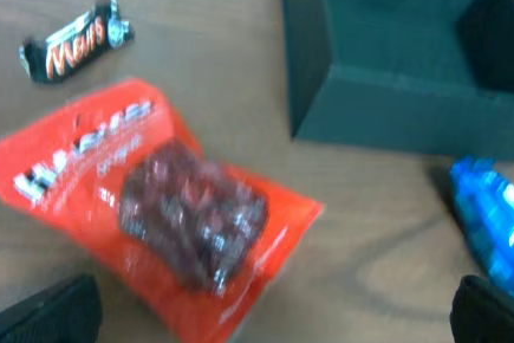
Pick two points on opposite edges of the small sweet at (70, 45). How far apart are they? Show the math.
Real span ≈ 7.4 cm
Edges: (26, 69), (120, 19)
Apparent span = √((120 − 26)² + (69 − 19)²) = 106 px
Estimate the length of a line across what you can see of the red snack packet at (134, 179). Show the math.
Real span ≈ 15.9 cm
Edges: (54, 112), (264, 289)
Apparent span = √((264 − 54)² + (289 − 112)²) = 275 px
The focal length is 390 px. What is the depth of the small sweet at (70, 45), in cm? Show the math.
Depth = focal length × real span ÷ apparent span = 390 × 7.4 ÷ 106 = 27.2 cm
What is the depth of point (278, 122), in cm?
29.7
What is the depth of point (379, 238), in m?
0.266
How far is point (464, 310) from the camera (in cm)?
8.9
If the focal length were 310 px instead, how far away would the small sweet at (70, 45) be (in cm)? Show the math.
Depth = focal length × real span ÷ apparent span = 310 × 7.4 ÷ 106 = 21.6 cm
